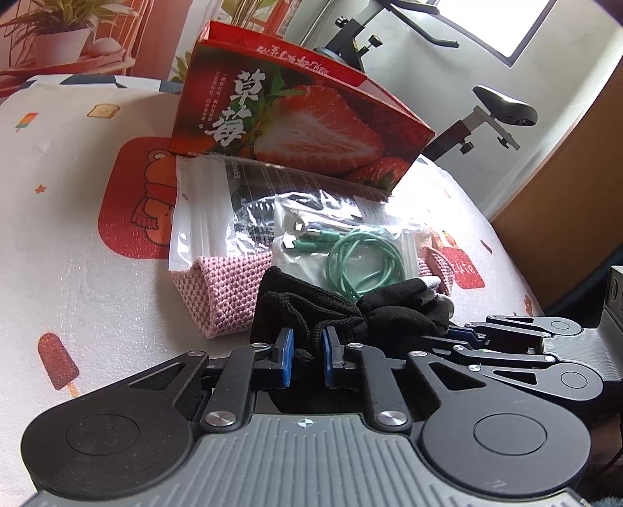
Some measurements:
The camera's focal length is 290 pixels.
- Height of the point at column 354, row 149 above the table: 5.9 cm.
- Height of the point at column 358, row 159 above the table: 4.9 cm.
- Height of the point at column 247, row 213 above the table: 2.0 cm.
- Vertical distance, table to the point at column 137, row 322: 0.0 cm.
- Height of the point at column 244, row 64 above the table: 11.5 cm.
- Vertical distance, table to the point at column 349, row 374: 9.5 cm.
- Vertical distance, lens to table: 17.8 cm.
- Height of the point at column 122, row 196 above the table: 0.0 cm.
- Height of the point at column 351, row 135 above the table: 7.6 cm.
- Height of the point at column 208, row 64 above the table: 10.7 cm.
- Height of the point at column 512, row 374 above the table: 10.6 cm.
